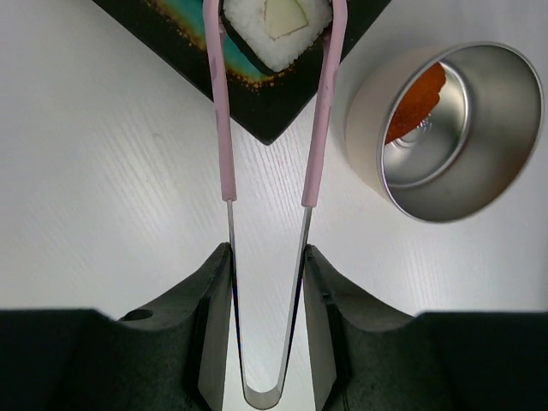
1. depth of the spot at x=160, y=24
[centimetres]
around 18.8 cm
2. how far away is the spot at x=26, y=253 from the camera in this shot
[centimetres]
around 24.6 cm
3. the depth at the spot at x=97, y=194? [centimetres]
around 24.0 cm
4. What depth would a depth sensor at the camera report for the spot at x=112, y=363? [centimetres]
around 4.0 cm
